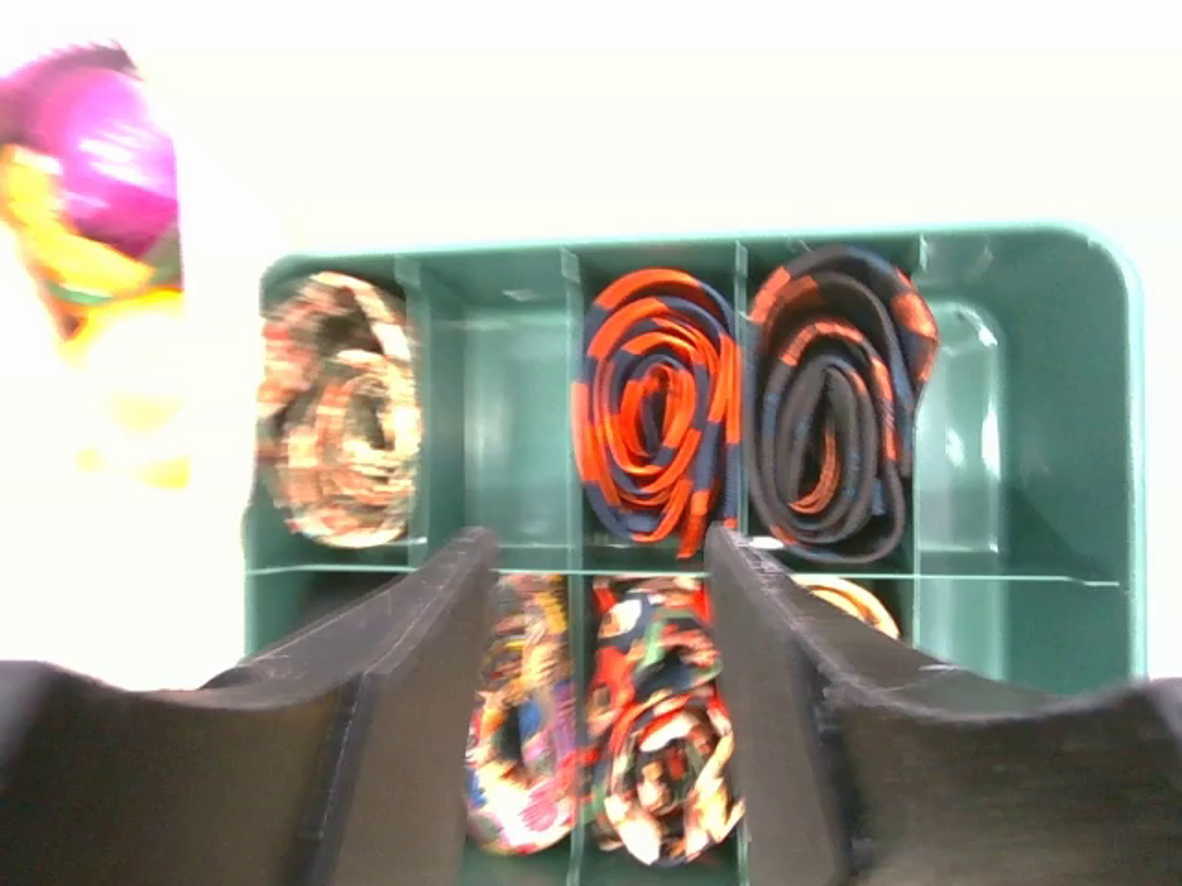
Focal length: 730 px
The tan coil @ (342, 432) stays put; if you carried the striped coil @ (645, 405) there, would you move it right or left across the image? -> left
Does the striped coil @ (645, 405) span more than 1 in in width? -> yes
